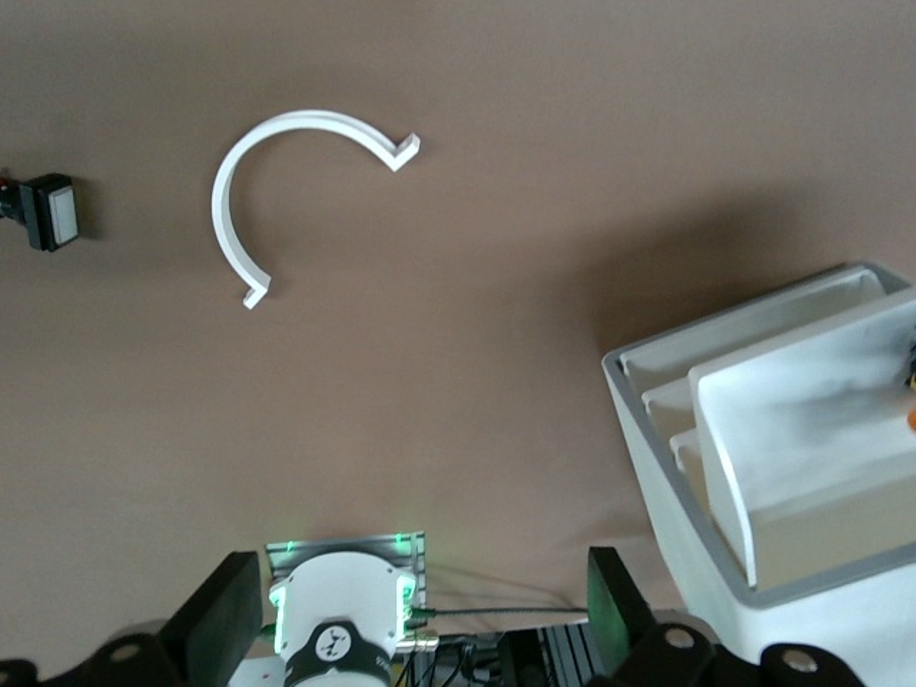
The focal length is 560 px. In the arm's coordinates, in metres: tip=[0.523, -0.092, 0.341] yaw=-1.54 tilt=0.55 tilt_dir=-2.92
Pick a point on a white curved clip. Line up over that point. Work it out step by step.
White curved clip: at (395, 156)
Where the gripper would land: (397, 178)
Error right in the image ≈ 0.001 m
Error up in the image ≈ 0.023 m
Image right, in the arm's axes = (cos(yaw), sin(yaw)) = (cos(-1.54), sin(-1.54)) = (0.031, -1.000)
Image up, in the arm's axes = (-sin(yaw), cos(yaw)) = (1.000, 0.031)
Move = error right × image right + error up × image up = 0.001 × (0.031, -1.000) + 0.023 × (1.000, 0.031) = (0.023, 0.000) m
New position = tip + move = (0.523, -0.092) + (0.023, 0.000) = (0.546, -0.092) m
Distance to move = √(0.023² + 0.000²) = 0.023 m
Lined up before the move (within 0.02 m)? 0.023 ≥ 0.02, so no
